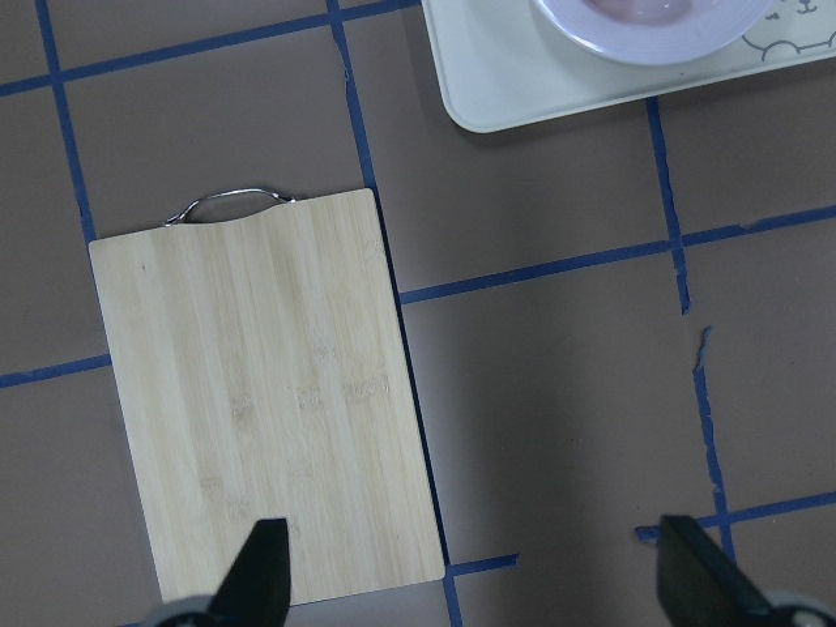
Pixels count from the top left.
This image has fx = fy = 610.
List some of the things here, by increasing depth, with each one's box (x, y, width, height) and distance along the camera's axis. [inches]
white tray: [423, 0, 413, 132], 19.5 in
wooden cutting board: [90, 191, 353, 412], 20.0 in

